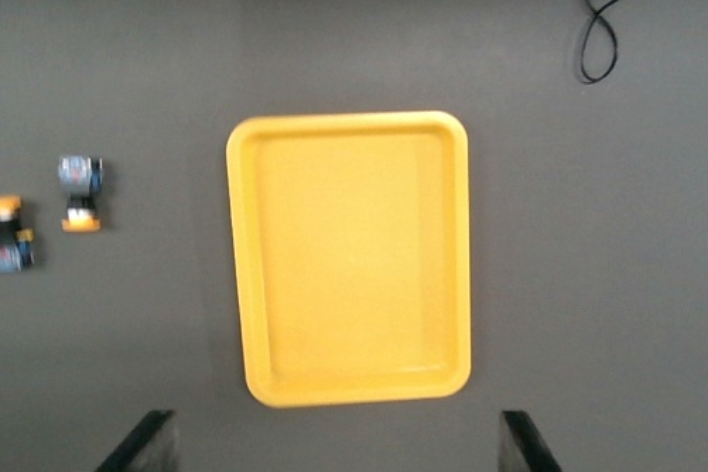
is the yellow tray near [348, 249] thinner than 20 inches across
=> yes
